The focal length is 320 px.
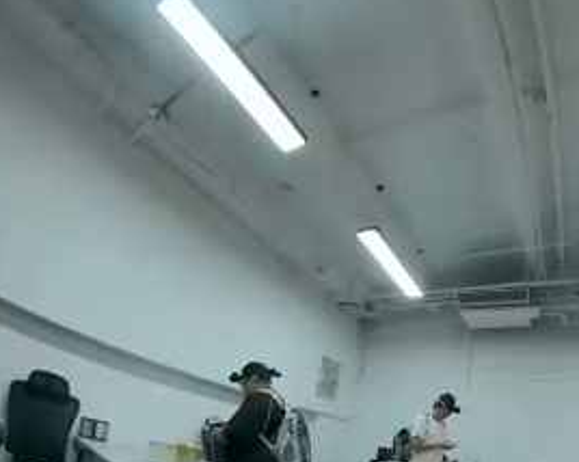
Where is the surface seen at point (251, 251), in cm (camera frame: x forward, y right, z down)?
(376.0, -40.9, 21.4)

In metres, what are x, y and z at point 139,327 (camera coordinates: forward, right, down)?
(2.738, -1.266, 0.705)

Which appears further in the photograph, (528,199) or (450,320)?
(450,320)

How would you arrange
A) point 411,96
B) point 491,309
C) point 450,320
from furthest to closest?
point 450,320 > point 491,309 > point 411,96

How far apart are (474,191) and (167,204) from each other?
277.5cm

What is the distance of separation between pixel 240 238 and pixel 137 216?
1.088m

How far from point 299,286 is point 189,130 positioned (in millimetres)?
2086

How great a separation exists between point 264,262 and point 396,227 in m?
1.506

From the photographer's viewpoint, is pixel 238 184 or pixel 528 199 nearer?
pixel 528 199

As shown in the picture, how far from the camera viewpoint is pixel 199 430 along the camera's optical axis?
2789 mm

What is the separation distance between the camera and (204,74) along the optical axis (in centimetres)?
269.0

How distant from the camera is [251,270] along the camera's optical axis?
3694 mm

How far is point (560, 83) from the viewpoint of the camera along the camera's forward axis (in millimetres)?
1824

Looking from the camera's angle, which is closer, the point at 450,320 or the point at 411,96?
the point at 411,96

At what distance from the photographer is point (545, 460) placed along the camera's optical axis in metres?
2.172

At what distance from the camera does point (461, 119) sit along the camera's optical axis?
7.615ft

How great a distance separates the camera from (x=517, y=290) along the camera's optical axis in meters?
2.937

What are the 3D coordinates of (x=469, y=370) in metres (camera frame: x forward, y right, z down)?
(3.440, 2.233, 1.732)

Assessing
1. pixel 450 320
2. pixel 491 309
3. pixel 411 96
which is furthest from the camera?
pixel 450 320

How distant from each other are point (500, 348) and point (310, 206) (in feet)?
9.625

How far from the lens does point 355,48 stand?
226.2cm

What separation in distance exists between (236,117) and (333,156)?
866 millimetres

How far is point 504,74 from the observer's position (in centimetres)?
192.4
